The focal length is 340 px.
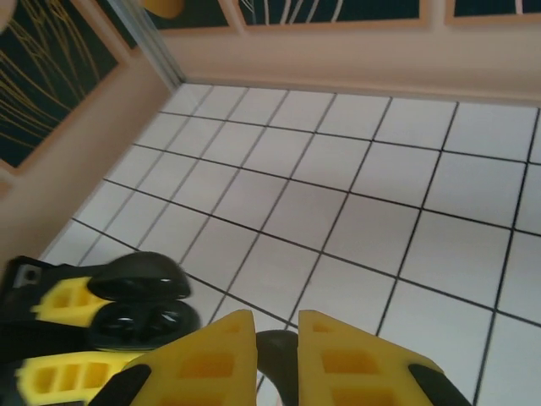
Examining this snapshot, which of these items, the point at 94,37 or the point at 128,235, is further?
the point at 94,37

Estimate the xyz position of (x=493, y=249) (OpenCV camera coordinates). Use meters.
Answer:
(0.253, 0.048, 0.375)

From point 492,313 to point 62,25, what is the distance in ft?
2.714

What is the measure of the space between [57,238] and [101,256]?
0.476 feet

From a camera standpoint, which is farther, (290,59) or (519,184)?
(290,59)

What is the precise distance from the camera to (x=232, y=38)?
0.663 meters

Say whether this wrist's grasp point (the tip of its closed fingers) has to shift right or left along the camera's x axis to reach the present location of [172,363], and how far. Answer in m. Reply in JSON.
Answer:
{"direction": "left", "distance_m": 0.021}

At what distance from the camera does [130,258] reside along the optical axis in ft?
0.484

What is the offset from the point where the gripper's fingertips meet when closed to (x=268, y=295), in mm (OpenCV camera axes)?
(-4, 82, 342)

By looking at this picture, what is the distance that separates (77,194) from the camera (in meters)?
0.709

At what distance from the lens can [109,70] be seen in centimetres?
72.3

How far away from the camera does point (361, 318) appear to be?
38.2cm

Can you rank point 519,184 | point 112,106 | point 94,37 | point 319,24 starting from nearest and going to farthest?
point 519,184, point 319,24, point 94,37, point 112,106

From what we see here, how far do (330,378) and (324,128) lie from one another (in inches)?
21.27

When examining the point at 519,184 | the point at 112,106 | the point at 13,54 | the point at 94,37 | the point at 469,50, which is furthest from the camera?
the point at 112,106

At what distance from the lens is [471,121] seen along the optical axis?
476 mm

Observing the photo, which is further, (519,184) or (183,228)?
(183,228)

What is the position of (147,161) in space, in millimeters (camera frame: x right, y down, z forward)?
(-252, -91, 683)

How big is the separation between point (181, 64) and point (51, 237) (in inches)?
19.38

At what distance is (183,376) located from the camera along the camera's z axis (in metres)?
0.064

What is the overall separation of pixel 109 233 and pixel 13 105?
290 mm

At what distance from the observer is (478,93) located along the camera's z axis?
1.636 feet

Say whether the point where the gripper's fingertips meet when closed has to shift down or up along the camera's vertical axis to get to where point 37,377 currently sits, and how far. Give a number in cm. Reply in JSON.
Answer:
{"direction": "down", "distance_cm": 4.1}

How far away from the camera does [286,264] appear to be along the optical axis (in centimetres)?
45.1

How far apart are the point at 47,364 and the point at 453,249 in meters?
0.397

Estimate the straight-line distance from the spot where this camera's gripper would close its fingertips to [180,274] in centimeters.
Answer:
6.4

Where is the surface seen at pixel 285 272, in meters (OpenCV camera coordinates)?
(0.020, 0.088, 0.446)
